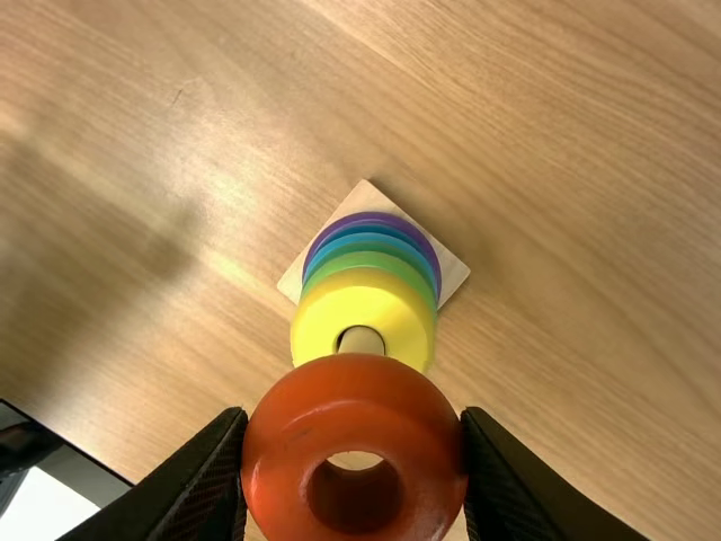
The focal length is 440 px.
**What distance separates pixel x=624, y=434 from the camera, in inches? Roughly is fine.**
about 11 inches

**From where the camera sits, does pixel x=624, y=17 lie nearer than pixel x=36, y=497? Return a boolean.**
true

**How far is pixel x=624, y=17 away from pixel x=335, y=111, in inches? Roughly is fine.**
about 7 inches

**Estimate how far from the lens pixel x=25, y=310 is. [inches] Roughly is fine.**
about 12 inches

**dist pixel x=178, y=122 to pixel x=36, y=497, in inches? Roughly is fine.**
about 12 inches

**How far is pixel x=178, y=122 from where the picture was taken, in inches? Roughly is fine.**
about 11 inches

**What's the depth of pixel x=572, y=398 in this frame, in inches? Roughly is fine.**
about 11 inches

**Camera-to-pixel x=335, y=111 range, in inches? Roughly is fine.**
about 10 inches

